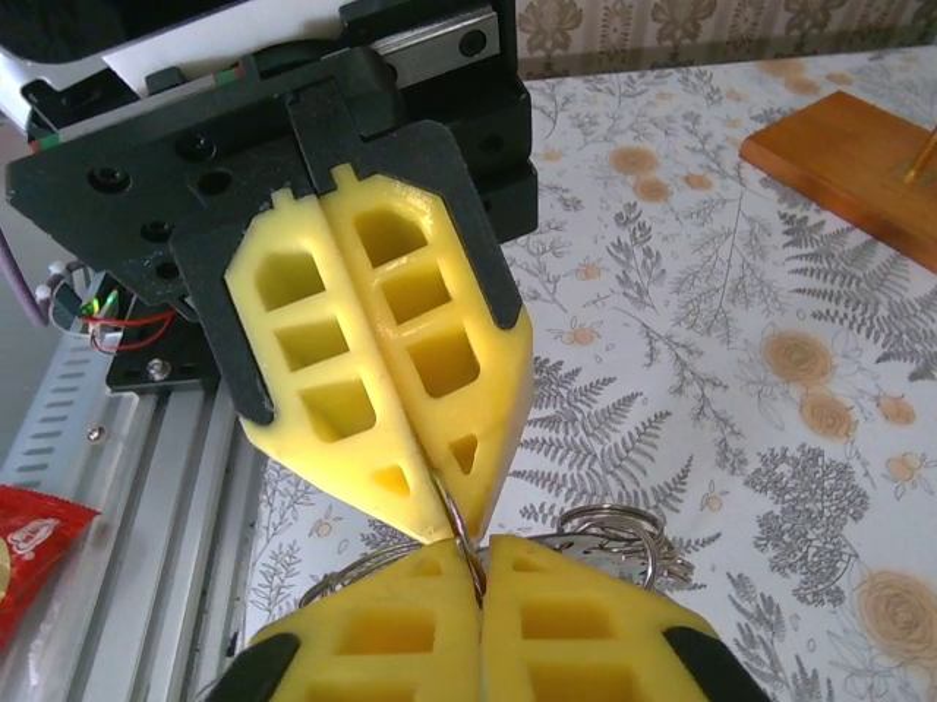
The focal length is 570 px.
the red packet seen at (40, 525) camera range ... 285 mm
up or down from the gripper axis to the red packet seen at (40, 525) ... Down
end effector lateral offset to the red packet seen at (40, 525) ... Left: 218 mm
